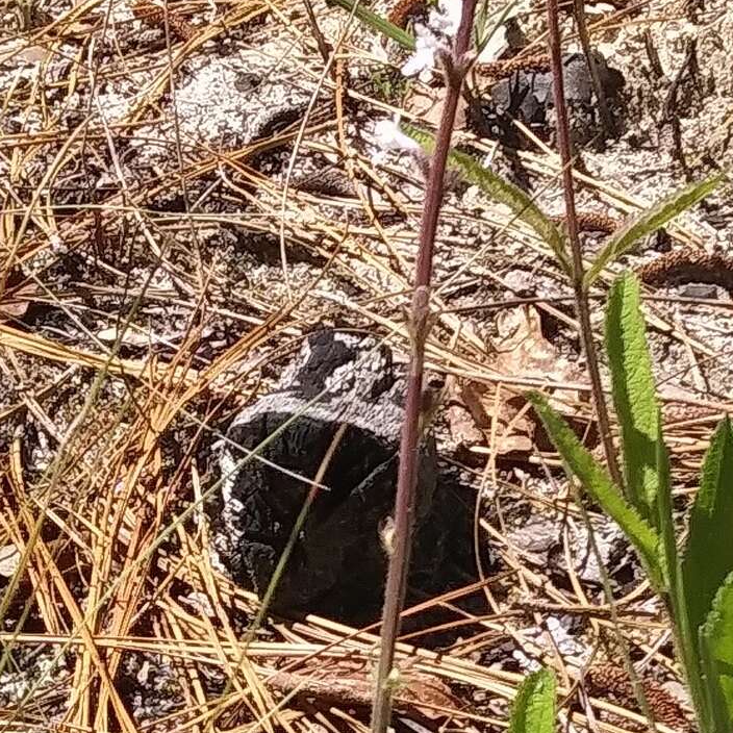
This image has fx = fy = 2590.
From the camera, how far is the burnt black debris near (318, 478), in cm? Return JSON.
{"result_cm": 79.0}
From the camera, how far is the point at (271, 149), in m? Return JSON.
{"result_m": 0.984}
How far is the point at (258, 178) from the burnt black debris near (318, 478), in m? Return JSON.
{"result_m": 0.215}
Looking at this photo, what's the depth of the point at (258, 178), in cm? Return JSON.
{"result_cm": 96.8}
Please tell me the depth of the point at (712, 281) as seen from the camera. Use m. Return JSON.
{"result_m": 0.933}
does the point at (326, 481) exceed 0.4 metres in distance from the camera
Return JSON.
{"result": true}
